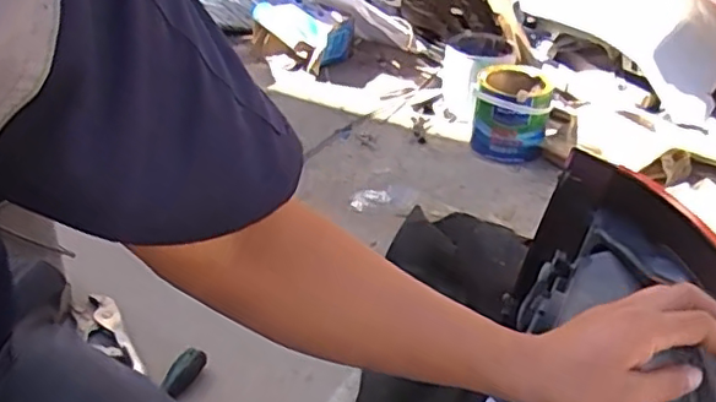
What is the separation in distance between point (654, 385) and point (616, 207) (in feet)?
0.927

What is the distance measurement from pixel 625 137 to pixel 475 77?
0.316 meters

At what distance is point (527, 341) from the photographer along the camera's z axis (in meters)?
0.468

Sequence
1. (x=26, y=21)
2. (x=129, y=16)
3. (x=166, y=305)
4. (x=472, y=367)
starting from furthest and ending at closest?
(x=166, y=305) > (x=472, y=367) > (x=129, y=16) > (x=26, y=21)

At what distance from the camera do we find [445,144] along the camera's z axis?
147.3 cm

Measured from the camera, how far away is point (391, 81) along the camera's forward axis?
1.737 m

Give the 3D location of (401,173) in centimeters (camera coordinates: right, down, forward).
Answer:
(8.5, -5.4, 137.2)

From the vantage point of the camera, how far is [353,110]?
64.74 inches

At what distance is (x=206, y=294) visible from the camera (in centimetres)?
45.2

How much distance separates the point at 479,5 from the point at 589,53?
1.025 ft

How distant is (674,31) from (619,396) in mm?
1322

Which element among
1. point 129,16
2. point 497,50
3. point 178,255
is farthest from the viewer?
point 497,50

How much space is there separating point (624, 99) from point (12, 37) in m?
1.540

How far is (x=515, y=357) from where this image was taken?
46.7 cm

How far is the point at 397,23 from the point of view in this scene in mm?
1752

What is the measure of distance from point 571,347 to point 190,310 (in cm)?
64.4

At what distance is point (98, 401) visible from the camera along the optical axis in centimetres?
43.1

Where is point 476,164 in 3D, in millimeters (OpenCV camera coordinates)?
(236, -72, 1404)

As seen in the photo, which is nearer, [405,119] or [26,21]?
[26,21]

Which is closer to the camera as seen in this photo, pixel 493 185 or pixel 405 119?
pixel 493 185

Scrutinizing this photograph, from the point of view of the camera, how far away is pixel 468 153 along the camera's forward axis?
1432 millimetres

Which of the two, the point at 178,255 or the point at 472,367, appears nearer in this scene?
the point at 178,255

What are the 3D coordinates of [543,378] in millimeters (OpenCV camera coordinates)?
(121, 116, 460)
